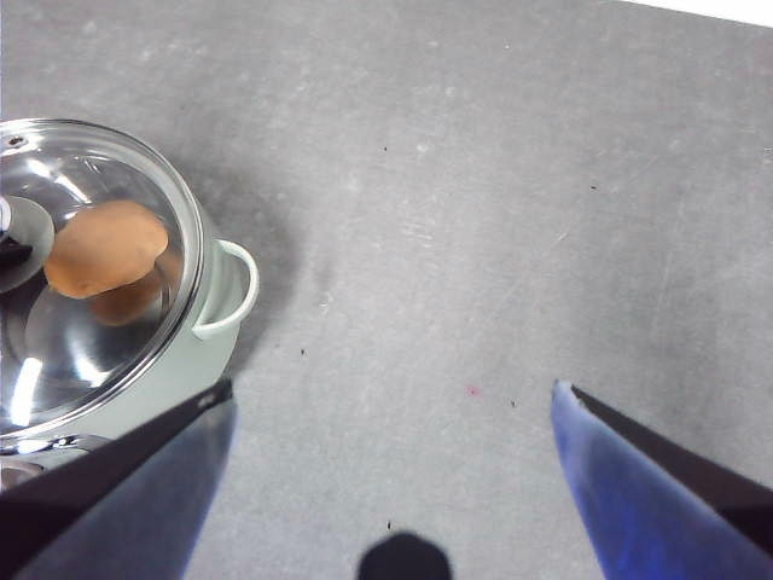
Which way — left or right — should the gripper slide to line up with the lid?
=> left
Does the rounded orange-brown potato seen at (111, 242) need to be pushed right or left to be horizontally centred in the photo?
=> right
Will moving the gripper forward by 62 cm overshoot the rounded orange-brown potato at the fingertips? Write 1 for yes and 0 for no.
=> 1
